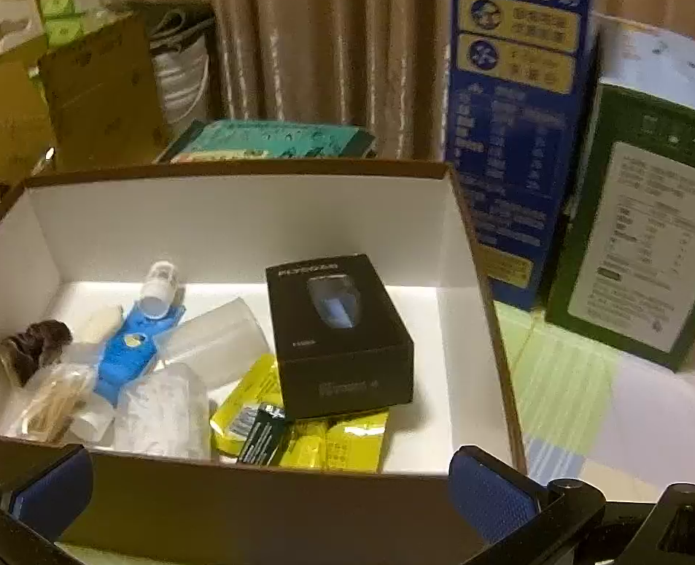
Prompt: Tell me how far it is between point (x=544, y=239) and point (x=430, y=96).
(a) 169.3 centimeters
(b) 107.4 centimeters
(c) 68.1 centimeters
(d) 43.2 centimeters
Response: b

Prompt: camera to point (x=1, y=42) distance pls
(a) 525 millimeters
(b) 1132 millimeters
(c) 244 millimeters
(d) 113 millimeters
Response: b

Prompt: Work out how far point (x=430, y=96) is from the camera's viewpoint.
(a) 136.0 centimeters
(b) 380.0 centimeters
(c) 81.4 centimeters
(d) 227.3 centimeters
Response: a

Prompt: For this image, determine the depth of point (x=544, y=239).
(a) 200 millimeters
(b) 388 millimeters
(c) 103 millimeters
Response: b

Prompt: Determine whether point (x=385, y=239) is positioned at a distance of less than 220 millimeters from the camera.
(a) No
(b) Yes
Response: a

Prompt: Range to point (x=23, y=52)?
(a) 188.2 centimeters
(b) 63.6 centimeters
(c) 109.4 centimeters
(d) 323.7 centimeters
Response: c

